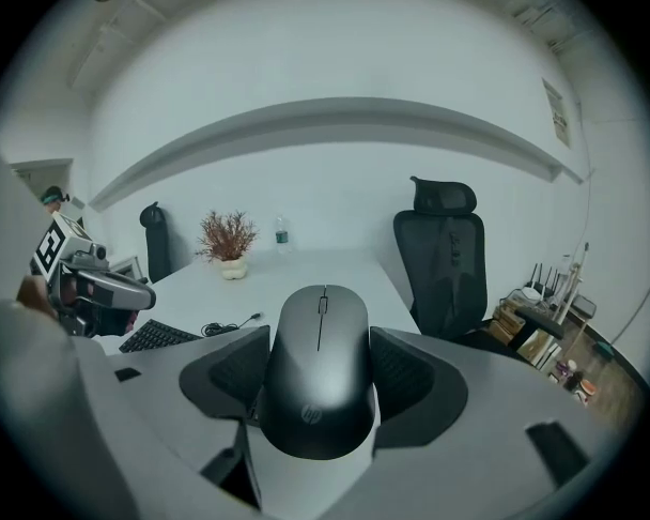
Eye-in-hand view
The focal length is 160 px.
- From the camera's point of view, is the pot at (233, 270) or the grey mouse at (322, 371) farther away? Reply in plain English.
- The pot lies farther out.
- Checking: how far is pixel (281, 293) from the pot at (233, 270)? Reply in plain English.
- I get 9.4 inches.
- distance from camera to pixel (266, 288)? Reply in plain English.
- Estimated at 20.3 inches.
